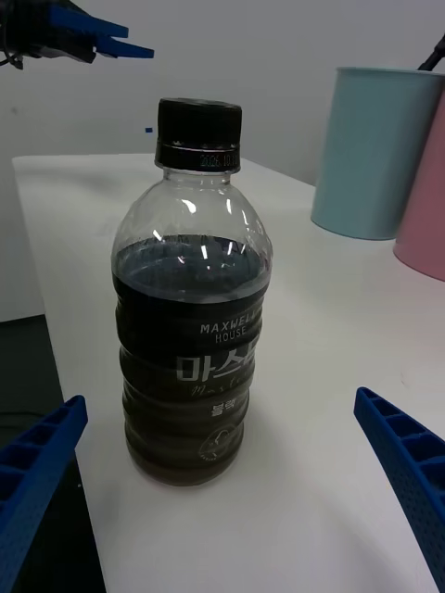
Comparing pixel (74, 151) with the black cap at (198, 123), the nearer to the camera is the black cap at (198, 123).
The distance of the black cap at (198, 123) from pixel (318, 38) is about 193.2 centimetres.
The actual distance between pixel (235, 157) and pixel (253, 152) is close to 175.9 centimetres.
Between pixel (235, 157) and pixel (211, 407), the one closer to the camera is pixel (235, 157).
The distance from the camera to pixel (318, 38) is 162.1 centimetres.
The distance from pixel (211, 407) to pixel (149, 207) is 8.9 centimetres.
